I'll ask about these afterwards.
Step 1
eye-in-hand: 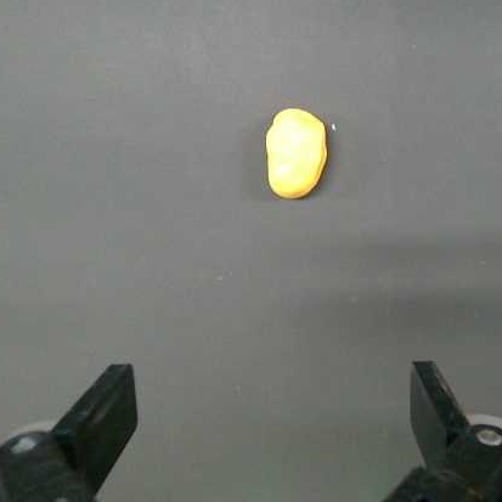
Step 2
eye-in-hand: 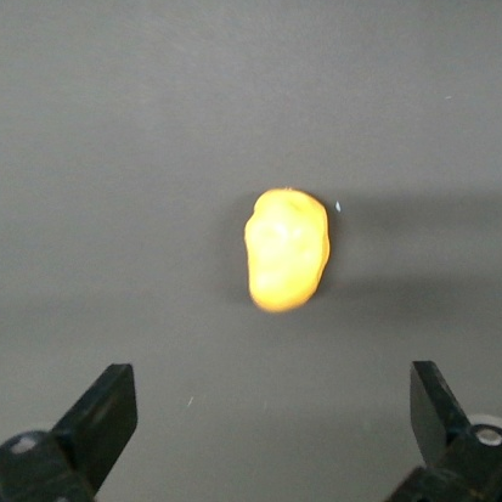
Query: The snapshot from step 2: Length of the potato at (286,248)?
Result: 89 millimetres
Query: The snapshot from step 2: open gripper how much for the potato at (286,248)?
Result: 62 millimetres
